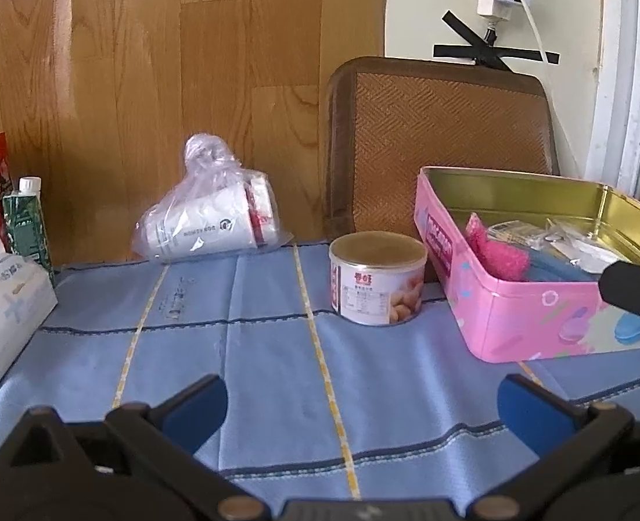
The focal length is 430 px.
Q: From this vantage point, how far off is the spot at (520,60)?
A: about 55.4 cm
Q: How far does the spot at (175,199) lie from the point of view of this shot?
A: about 46.1 cm
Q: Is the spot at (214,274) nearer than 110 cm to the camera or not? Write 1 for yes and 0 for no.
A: 1
